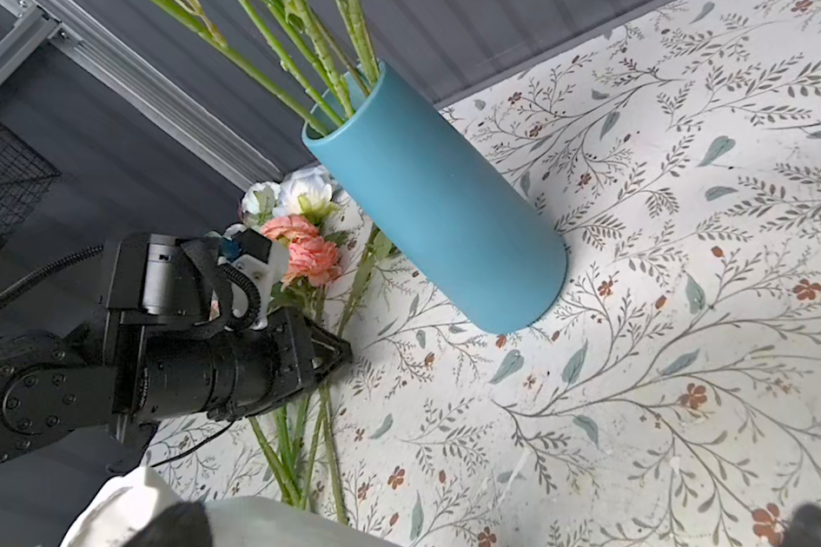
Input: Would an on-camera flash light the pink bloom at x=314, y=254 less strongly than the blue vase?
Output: Yes.
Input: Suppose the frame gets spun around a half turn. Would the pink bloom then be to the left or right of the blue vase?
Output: Right.
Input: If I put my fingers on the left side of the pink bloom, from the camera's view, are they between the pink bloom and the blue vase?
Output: No.
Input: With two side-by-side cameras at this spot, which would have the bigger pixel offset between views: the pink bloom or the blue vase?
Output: The blue vase.
